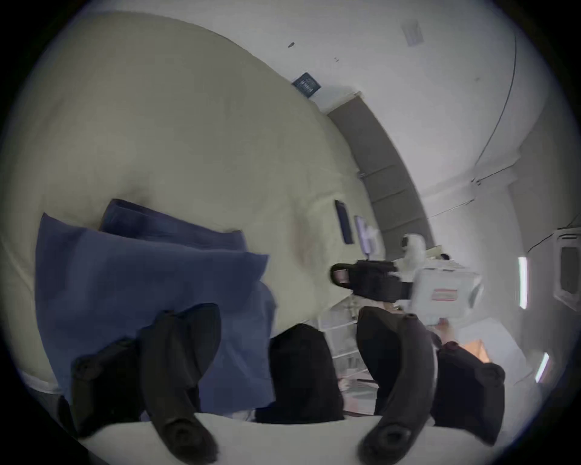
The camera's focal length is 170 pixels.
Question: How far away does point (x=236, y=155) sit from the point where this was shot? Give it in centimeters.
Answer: Depth: 26.3 centimeters.

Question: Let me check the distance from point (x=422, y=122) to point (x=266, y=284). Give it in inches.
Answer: I'd say 86.4 inches.

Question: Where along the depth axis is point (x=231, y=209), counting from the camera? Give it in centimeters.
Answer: Looks like 23.0 centimeters.

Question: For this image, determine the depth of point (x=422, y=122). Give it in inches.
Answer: The camera is 48.6 inches from point (x=422, y=122).

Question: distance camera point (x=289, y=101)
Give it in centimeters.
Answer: Its depth is about 56.3 centimeters.

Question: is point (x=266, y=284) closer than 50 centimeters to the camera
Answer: yep

